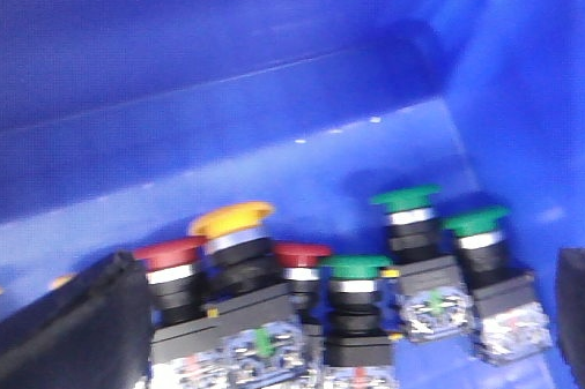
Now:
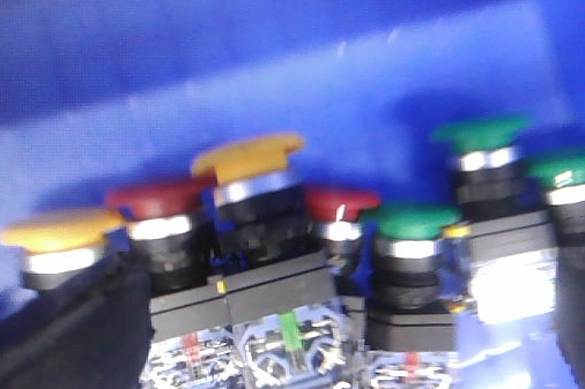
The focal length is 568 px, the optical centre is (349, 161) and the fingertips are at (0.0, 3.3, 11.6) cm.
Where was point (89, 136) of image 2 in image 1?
[115, 213]
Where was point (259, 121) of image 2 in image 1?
[241, 196]
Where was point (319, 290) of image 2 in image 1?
[282, 310]
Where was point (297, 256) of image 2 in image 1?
[267, 287]
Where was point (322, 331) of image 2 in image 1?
[285, 341]
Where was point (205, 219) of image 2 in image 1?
[201, 269]
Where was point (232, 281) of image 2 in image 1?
[220, 307]
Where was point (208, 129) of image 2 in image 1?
[204, 204]
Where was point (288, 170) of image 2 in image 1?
[261, 226]
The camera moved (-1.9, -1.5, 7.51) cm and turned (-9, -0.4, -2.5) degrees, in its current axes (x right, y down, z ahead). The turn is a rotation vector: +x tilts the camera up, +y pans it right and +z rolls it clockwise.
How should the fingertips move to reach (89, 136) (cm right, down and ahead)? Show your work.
Match in image 1: (115, 213)
Lens distortion: small
Corrected for the turn = (115, 213) rotated by (9, 0.4, 2.5) degrees = (120, 113)
Disparity in x = 120 - 89 = 31 px
Pixels from centre = 120 - 349 = -229 px
Depth = (focal length * move right - pixels from centre * move ahead) / disparity = (568 * (-1.9) - (-229) * 7.51) / 31 = (-1079.2 - (-1719.79)) / 31 = 640.59 / 31 = 20.7 cm
Right of the camera = (x - centre x) * depth / focal length = (89 - 349) * 20.7 / 568 = -9.5 cm
Down from the camera = (y - centre y) * depth / focal length = (136 - 161) * 20.7 / 568 = -0.9 cm
From the fingertips = (right, down, depth) - fingertips = (-9.5, -0.9, 20.7) - (0.0, 3.3, 11.6) = (-9.5, -4.2, 9.1) cm
Between the fingers? no
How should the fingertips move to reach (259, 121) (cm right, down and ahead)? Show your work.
Match in image 1: (241, 196)
Lens distortion: small
Corrected for the turn = (241, 196) rotated by (9, 0.4, 2.5) degrees = (245, 102)
Disparity in y = 102 - 121 = -19 px
Pixels from centre = 102 - 161 = -59 px
Depth = (focal length * move down - pixels from centre * move ahead) / disparity = (568 * (-1.5) - (-59) * 7.51) / (-19) = (-852 - (-443.09)) / (-19) = -408.91 / (-19) = 21.5 cm
Right of the camera = (x - centre x) * depth / focal length = (259 - 349) * 21.5 / 568 = -3.4 cm
Down from the camera = (y - centre y) * depth / focal length = (121 - 161) * 21.5 / 568 = -1.5 cm
From the fingertips = (right, down, depth) - fingertips = (-3.4, -1.5, 21.5) - (0.0, 3.3, 11.6) = (-3.4, -4.8, 9.9) cm
Between the fingers? no
